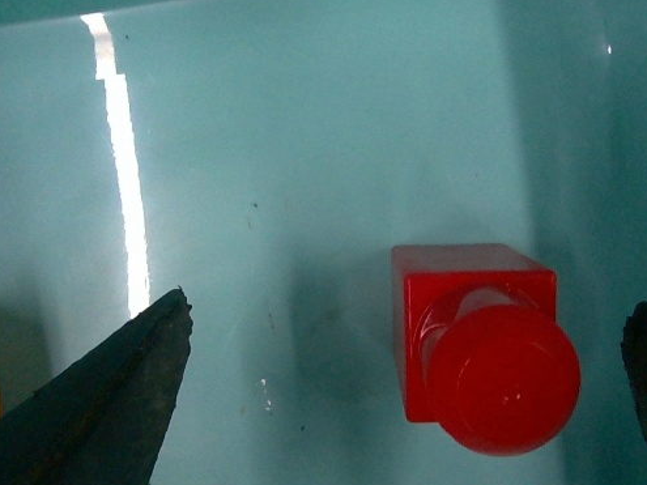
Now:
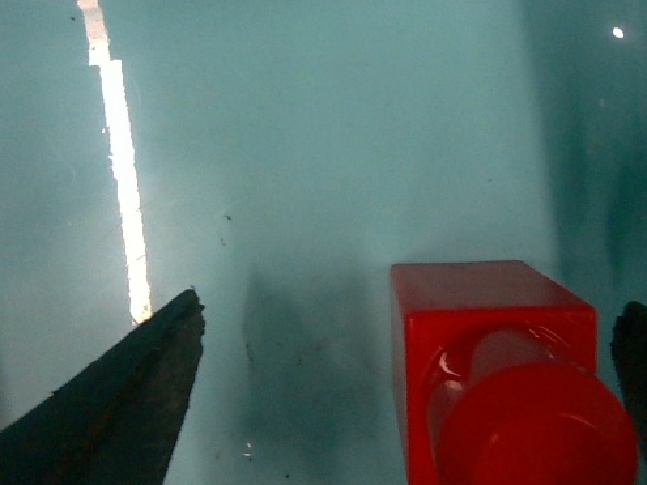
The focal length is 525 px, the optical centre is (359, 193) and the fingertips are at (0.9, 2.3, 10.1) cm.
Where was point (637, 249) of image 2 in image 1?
[602, 236]
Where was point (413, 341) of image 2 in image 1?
[410, 298]
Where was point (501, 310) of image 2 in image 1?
[480, 273]
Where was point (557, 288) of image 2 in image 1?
[527, 260]
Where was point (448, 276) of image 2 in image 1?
[440, 252]
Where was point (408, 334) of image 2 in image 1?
[405, 291]
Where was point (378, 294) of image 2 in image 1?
[382, 273]
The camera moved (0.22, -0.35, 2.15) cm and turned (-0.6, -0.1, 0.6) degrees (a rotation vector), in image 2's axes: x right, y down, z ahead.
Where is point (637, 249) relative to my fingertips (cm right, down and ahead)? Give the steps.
Same point in image 1: (602, 236)
Lens distortion: small
Corrected for the turn = (602, 236) rotated by (0.6, 0.1, -0.6) degrees = (603, 228)
Parallax in x = 603 − 637 = -34 px
Pixels from centre = 603 − 359 = 244 px
Depth = (focal length × move right − pixels from centre × move ahead) / parallax = (525 × 0.22 − 244 × 2.15) / (-34) = (115.5 − 524.6) / (-34) = -409.1 / (-34) = 12.0 cm
Right of the camera = (x − centre x) × depth / focal length = (637 − 359) × 12.0 / 525 = 6.4 cm
Down from the camera = (y − centre y) × depth / focal length = (249 − 193) × 12.0 / 525 = 1.3 cm
From the fingertips = (right, down, depth) − fingertips = (6.4, 1.3, 12.0) − (0.9, 2.3, 10.1) = (5.5, -1.0, 1.9) cm
Between the fingers? no
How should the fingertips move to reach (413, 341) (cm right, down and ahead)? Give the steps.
Same point in image 1: (410, 298)
Lens distortion: small
Corrected for the turn = (410, 298) rotated by (0.6, 0.1, -0.6) degrees = (412, 292)
Parallax in y = 292 − 341 = -49 px
Pixels from centre = 292 − 193 = 99 px
Depth = (focal length × move down − pixels from centre × move ahead) / parallax = (525 × (-0.35) − 99 × 2.15) / (-49) = (-183.75 − 212.85) / (-49) = -396.6 / (-49) = 8.1 cm
Right of the camera = (x − centre x) × depth / focal length = (413 − 359) × 8.1 / 525 = 0.8 cm
Down from the camera = (y − centre y) × depth / focal length = (341 − 193) × 8.1 / 525 = 2.3 cm
From the fingertips = (right, down, depth) − fingertips = (0.8, 2.3, 8.1) − (0.9, 2.3, 10.1) = (-0.1, 0.0, -2.0) cm
Between the fingers? maybe
